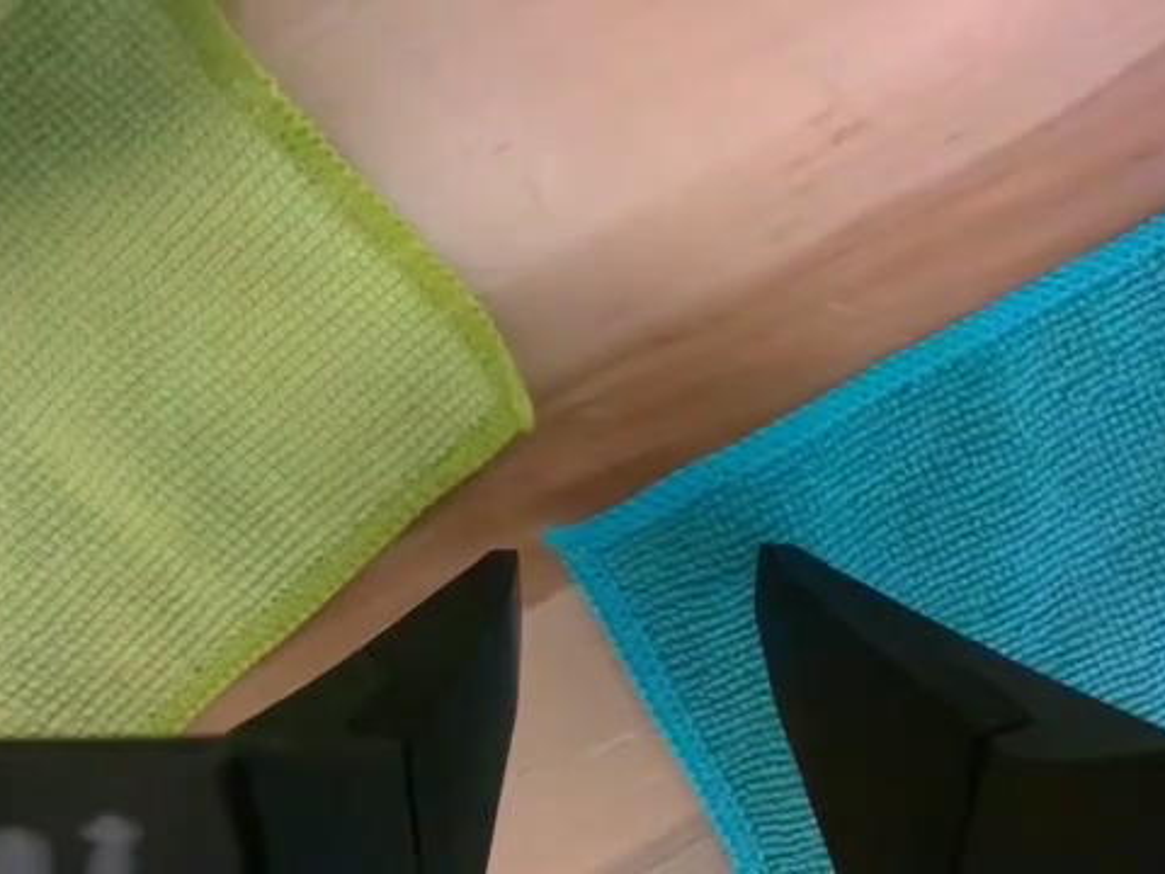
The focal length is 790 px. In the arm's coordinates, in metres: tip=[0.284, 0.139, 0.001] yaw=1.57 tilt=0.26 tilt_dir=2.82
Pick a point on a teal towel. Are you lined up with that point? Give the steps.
Teal towel: pixel (1059, 477)
Where the gripper would land: (624, 563)
Gap right in the image ≈ 0.068 m
Gap up in the image ≈ 0.013 m
Image right, in the arm's axes = (cos(yaw), sin(yaw)) = (cos(1.57), sin(1.57)) = (0.001, 1.000)
Image up, in the arm's axes = (-sin(yaw), cos(yaw)) = (-1.000, 0.001)
Move = gap right * image right + gap up * image up = 0.068 * (0.001, 1.000) + 0.013 * (-1.000, 0.001) = (-0.013, 0.068) m
Goal = tip + move = (0.284, 0.139) + (-0.013, 0.068) = (0.271, 0.207) m
Distance to move = sqrt((-0.013)^2 + 0.068^2) = 0.069 m
Lined up (within 0.02 m)? 0.069 >= 0.02, so no
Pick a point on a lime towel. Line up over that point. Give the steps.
Lime towel: pixel (149, 377)
Where the gripper would land: (624, 563)
Gap right in the image ≈ -0.066 m
Gap up in the image ≈ 0.029 m
Image right, in the arm's axes = (cos(yaw), sin(yaw)) = (cos(1.57), sin(1.57)) = (0.001, 1.000)
Image up, in the arm's axes = (-sin(yaw), cos(yaw)) = (-1.000, 0.001)
Move = gap right * image right + gap up * image up = -0.066 * (0.001, 1.000) + 0.029 * (-1.000, 0.001) = (-0.029, -0.066) m
Goal = tip + move = (0.284, 0.139) + (-0.029, -0.066) = (0.255, 0.073) m
Distance to move = sqrt((-0.029)^2 + (-0.066)^2) = 0.072 m
Lined up to begin with (within 0.02 m)? 0.072 >= 0.02, so no
